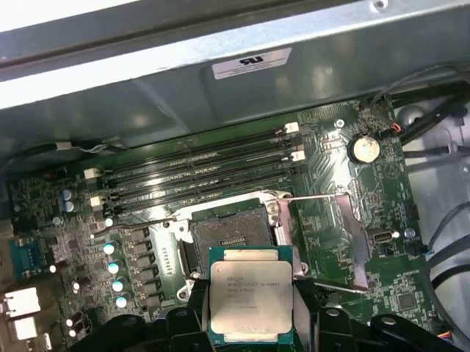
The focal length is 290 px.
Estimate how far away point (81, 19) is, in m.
0.07
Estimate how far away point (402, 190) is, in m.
0.23
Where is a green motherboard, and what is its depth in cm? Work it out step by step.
Location: (128, 199)
Edge pixels: (16, 272), (416, 210)
Apparent size = √((416 - 16)² + (272 - 210)²) = 405 px
Actual size ≈ 30.5 cm
Distance = focal length × actual size / apparent size = 290 × 30.5 / 405 = 21.8 cm
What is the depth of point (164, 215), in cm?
22.5
